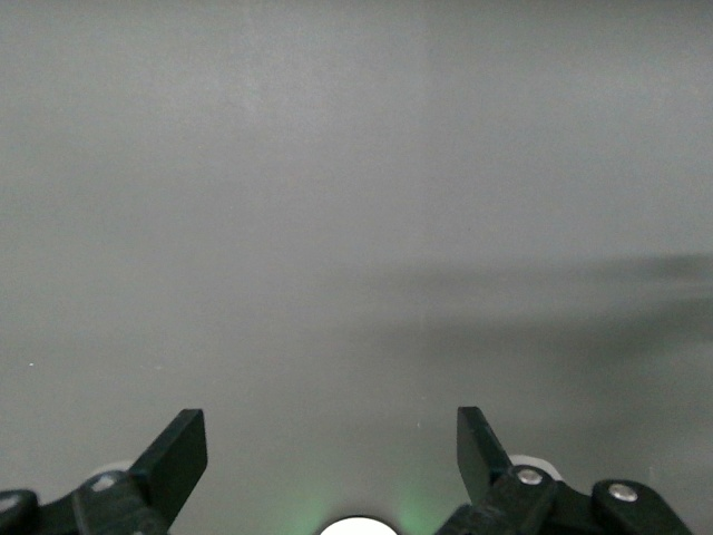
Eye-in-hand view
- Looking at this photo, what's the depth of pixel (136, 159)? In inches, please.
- I'd say 21.5 in.
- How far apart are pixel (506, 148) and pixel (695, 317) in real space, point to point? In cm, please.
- That's roughly 34.8 cm.
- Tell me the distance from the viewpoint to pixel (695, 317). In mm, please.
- 576 mm.
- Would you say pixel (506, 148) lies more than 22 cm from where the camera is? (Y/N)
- Y
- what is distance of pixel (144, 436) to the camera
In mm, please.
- It's 640 mm away.
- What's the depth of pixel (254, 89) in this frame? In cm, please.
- Approximately 52.3 cm.
